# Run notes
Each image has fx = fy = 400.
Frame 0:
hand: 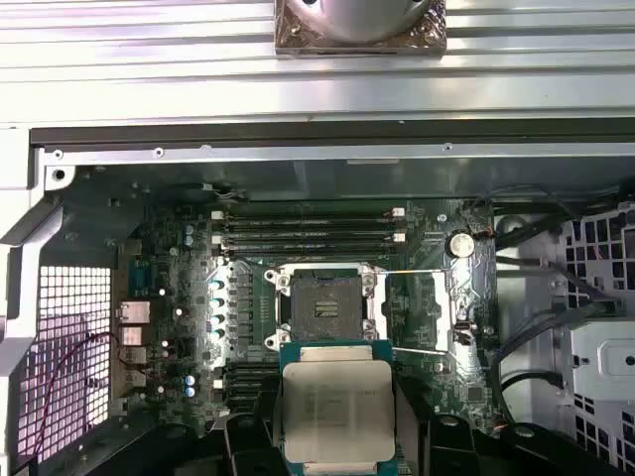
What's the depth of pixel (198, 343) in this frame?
329 mm.
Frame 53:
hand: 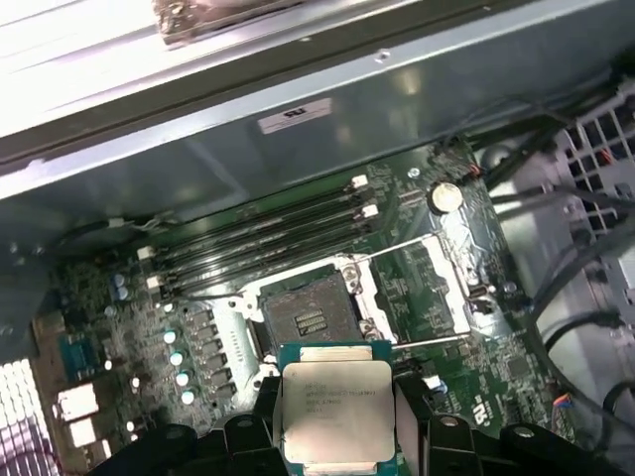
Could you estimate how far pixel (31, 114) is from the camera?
300 mm.
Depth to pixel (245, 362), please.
263 mm.
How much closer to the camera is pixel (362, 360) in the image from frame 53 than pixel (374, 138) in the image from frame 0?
32 mm.
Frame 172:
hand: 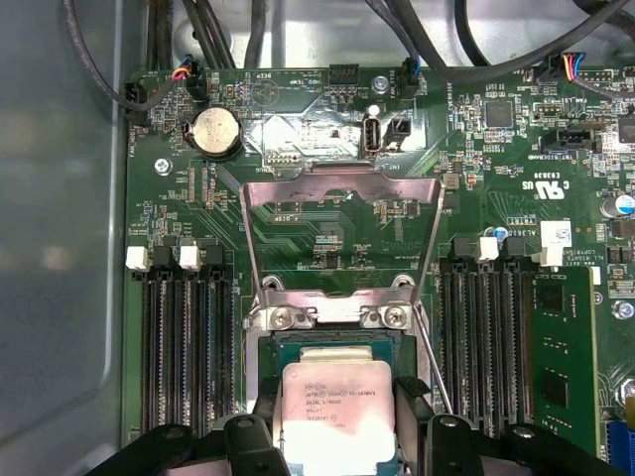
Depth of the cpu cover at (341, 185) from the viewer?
167 mm.
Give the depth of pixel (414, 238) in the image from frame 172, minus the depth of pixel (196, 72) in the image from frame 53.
44 mm.
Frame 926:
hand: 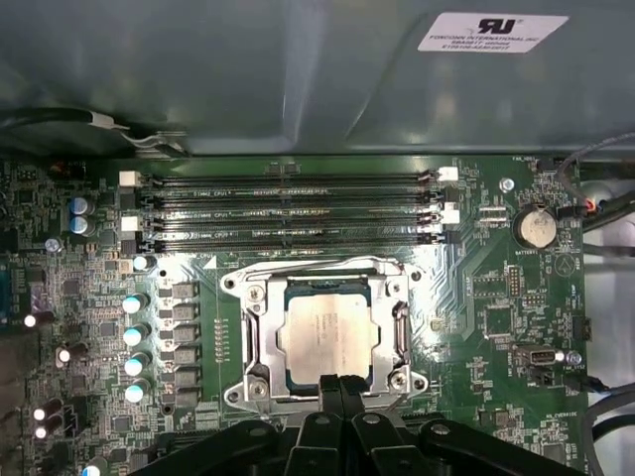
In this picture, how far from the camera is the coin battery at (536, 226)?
204 mm.
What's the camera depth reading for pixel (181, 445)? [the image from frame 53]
100 mm.
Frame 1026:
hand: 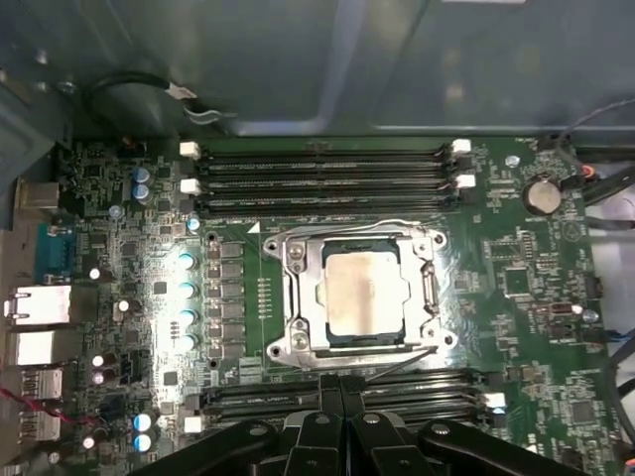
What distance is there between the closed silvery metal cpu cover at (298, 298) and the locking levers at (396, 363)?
63 mm.
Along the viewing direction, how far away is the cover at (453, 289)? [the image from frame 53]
264 mm.
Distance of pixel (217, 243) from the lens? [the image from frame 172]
167 mm.
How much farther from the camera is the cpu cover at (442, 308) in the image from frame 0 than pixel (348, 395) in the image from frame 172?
171 mm.
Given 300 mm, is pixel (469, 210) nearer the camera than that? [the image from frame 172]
Yes.
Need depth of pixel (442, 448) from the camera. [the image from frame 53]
98 mm.
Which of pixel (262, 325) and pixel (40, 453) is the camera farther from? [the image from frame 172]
Pixel (262, 325).
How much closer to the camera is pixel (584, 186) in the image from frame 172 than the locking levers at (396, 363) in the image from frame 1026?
40 mm.
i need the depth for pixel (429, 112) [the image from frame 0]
354 mm.
